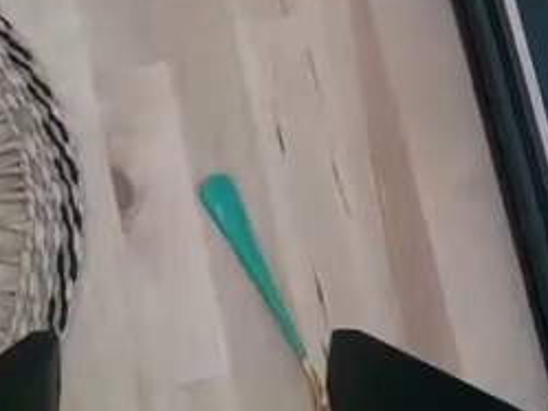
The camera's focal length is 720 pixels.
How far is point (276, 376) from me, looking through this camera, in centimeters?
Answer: 39.7 centimeters
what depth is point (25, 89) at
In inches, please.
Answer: 14.8 inches
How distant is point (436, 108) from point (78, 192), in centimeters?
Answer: 22.2 centimeters
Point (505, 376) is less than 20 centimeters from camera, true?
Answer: no
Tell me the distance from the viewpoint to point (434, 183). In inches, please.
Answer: 17.7 inches
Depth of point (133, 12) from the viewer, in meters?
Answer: 0.411 meters
